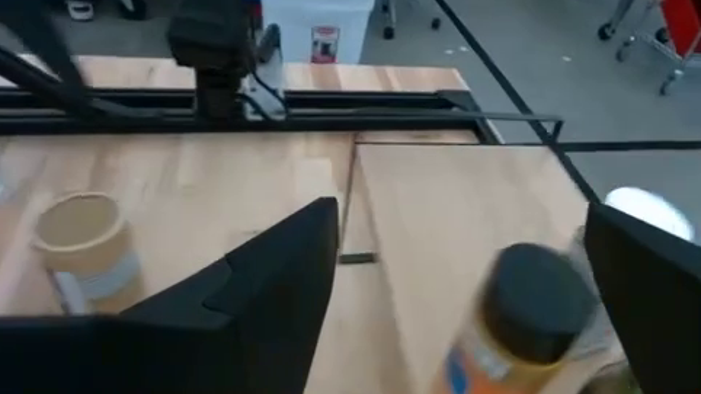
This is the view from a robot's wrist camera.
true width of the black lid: 4.0 cm
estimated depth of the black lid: 18.4 cm
